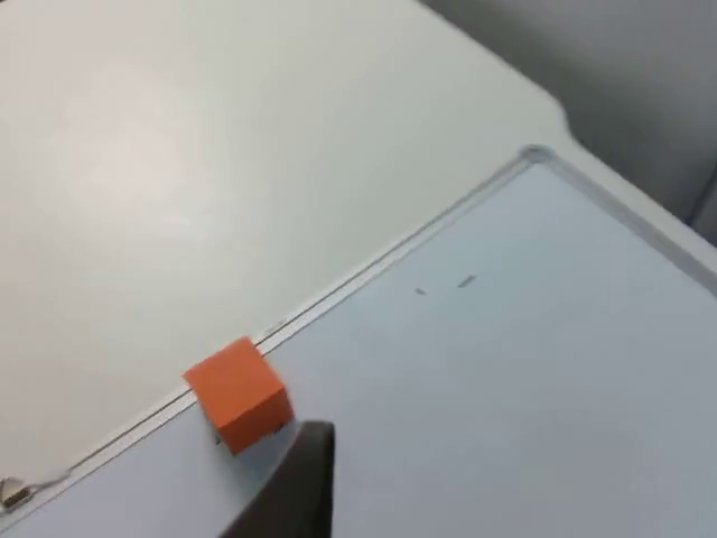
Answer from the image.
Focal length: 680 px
Q1. Before I do anything, I need to know how wide the orange cube is. A rough figure will do. Answer in a sentence.
A1. Edge to edge, the orange cube spans 50 mm.

Q2. What distance is there between the orange cube at (242, 397) and the whiteboard at (531, 397)? A rough figure will do. Answer in a sentence.
A2. distance from the orange cube at (242, 397) to the whiteboard at (531, 397) is roughly 207 mm

